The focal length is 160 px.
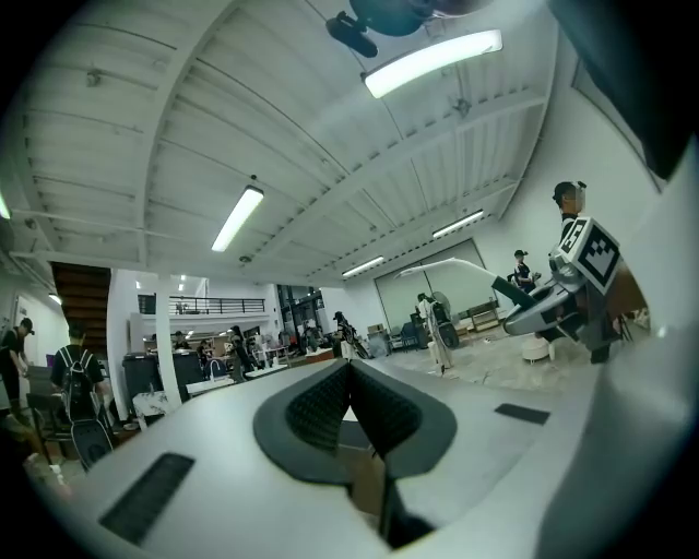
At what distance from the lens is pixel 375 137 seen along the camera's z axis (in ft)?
4.514

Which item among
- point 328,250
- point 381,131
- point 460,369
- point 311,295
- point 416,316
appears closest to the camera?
point 381,131

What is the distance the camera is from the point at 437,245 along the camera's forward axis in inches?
180.19

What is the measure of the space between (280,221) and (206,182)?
1122 millimetres

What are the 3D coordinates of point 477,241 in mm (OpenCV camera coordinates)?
(3808, -1116, 4078)

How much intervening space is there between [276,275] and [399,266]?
348.8cm

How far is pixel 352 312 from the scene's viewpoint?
514.5cm

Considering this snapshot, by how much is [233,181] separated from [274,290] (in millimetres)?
4180

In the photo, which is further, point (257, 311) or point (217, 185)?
point (257, 311)

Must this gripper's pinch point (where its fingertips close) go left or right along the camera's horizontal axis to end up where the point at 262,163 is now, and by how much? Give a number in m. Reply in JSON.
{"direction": "left", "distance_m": 0.863}

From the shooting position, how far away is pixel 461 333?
137.20 inches

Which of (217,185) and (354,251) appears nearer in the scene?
(217,185)

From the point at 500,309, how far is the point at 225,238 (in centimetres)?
620.7

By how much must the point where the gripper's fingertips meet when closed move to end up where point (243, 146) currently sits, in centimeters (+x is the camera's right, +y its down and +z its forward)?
(-96.2, -126.0, 99.4)

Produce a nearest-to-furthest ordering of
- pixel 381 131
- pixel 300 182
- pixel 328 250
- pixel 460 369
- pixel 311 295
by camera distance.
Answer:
pixel 381 131 < pixel 300 182 < pixel 460 369 < pixel 328 250 < pixel 311 295

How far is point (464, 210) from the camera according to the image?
324.5cm

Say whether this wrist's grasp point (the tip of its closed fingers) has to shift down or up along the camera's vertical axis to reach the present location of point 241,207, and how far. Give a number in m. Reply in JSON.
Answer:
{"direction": "up", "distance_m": 0.780}

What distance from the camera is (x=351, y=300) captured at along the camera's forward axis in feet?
17.139

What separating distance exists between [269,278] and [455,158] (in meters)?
4.188

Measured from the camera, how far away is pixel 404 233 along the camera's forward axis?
339.3cm

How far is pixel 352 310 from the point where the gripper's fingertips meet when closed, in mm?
5129

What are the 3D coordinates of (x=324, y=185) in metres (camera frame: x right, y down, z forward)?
(-0.289, -1.171, 1.869)

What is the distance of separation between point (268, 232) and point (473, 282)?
17.303ft

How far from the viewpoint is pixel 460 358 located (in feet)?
8.718

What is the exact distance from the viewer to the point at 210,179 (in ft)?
4.123

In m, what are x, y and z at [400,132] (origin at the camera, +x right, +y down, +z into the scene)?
(0.544, -1.546, 1.352)

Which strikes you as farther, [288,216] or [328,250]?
[328,250]
